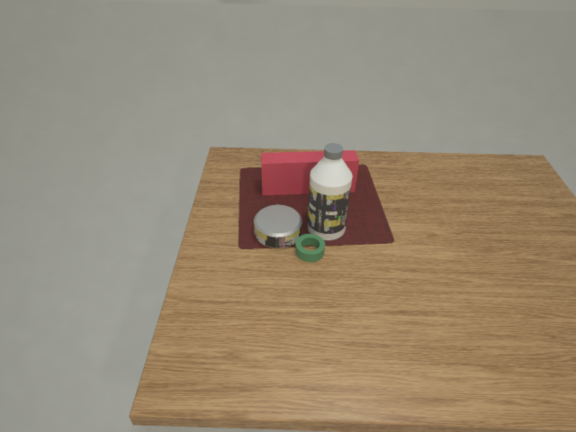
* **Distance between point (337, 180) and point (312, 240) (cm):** 12
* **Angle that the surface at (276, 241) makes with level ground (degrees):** 89
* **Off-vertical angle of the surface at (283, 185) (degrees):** 0
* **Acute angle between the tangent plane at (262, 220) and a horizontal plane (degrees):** 0
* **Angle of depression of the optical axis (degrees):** 41
